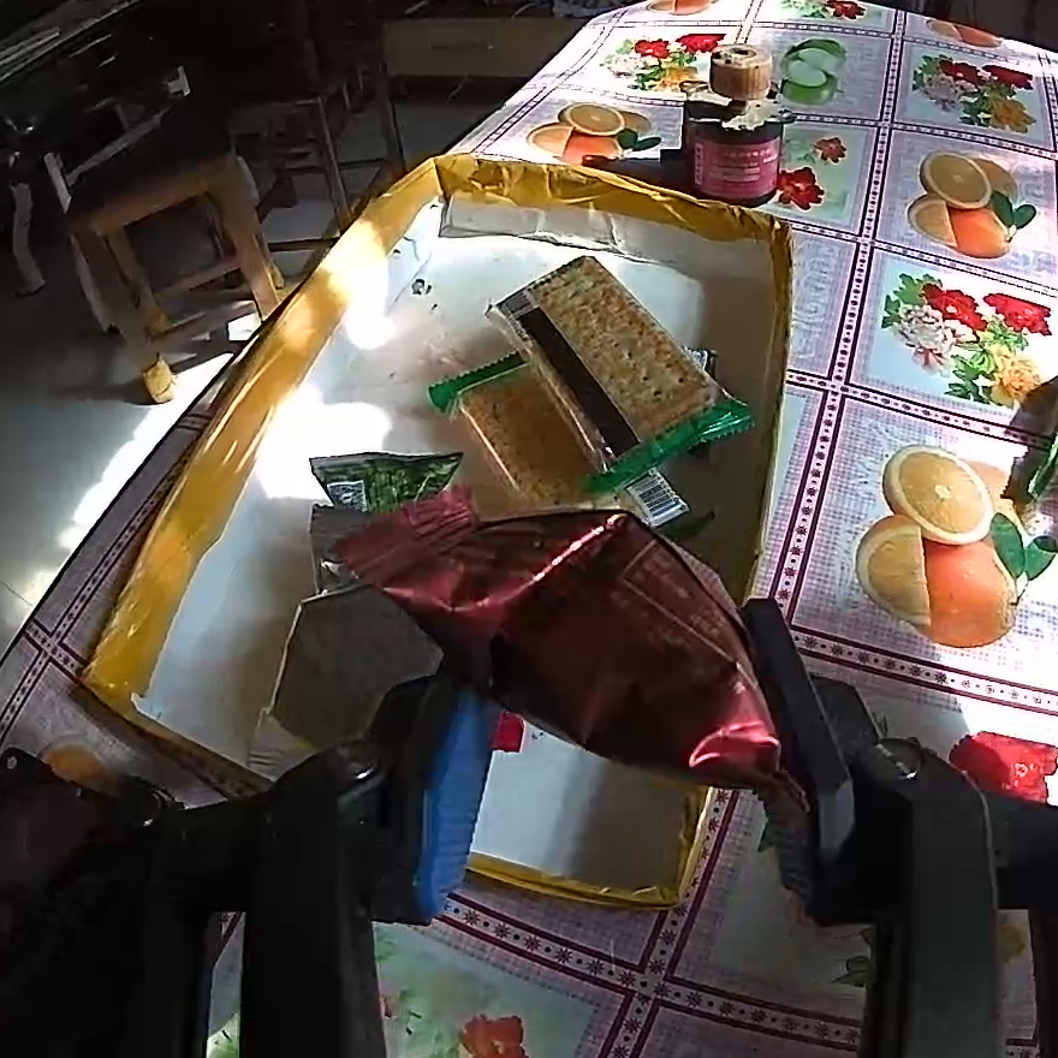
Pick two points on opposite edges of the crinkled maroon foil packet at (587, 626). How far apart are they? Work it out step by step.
Physical size ≈ 3.2 cm
Endpoints: (535, 724), (644, 523)
Apparent size = √((644 − 535)² + (724 − 523)²) = 229 px
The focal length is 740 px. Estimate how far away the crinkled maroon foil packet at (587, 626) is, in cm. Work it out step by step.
Distance from the camera = focal length × physical size / apparent size = 740 × 3.2 / 229 = 10.3 cm
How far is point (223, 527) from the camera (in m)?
0.24
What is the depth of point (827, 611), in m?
0.24
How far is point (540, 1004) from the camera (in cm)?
15.8
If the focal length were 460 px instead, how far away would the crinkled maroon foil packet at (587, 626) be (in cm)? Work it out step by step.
Distance from the camera = focal length × physical size / apparent size = 460 × 3.2 / 229 = 6.4 cm
